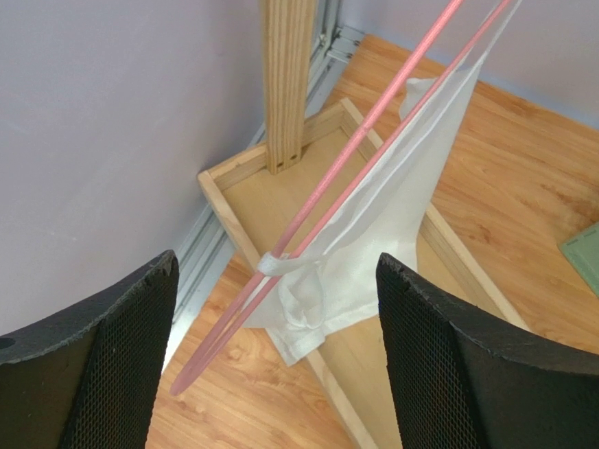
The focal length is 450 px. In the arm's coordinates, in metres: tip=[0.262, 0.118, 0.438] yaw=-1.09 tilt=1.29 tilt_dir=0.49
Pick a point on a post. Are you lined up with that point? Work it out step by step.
Post: at (289, 51)
Where the gripper would land if lowered straight down: (278, 362)
Gap right in the picture: about 0.006 m
Gap up in the picture: about 0.246 m
Picture right, in the arm's axes = (cos(yaw), sin(yaw)) = (cos(-1.09), sin(-1.09)) = (0.462, -0.887)
Picture up, in the arm's axes = (-sin(yaw), cos(yaw)) = (0.887, 0.462)
Move = gap right * picture right + gap up * picture up = 0.006 * (0.462, -0.887) + 0.246 * (0.887, 0.462) = (0.221, 0.108) m
New position = tip + move = (0.262, 0.118) + (0.221, 0.108) = (0.483, 0.226) m
Length of the move = sqrt(0.221^2 + 0.108^2) = 0.246 m
Lined up (within 0.02 m)? 0.246 >= 0.02, so no
